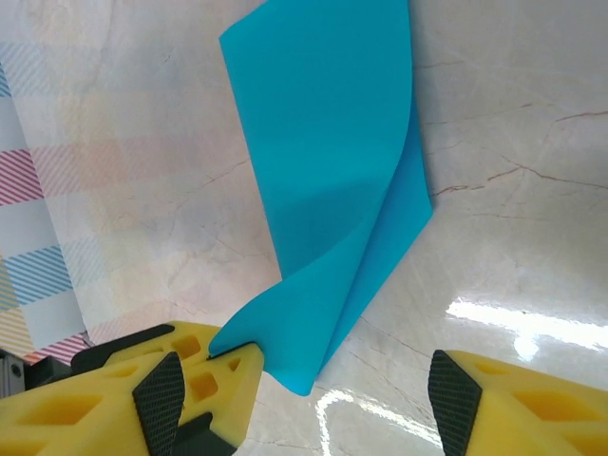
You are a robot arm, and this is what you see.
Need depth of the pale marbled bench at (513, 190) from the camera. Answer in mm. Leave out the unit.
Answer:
112
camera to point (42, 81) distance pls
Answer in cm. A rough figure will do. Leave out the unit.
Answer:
44
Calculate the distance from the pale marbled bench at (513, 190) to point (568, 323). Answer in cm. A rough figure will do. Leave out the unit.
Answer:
4
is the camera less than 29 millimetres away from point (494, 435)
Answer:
nope
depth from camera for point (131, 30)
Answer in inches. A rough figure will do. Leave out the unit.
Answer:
10
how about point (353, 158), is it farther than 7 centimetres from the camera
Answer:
yep
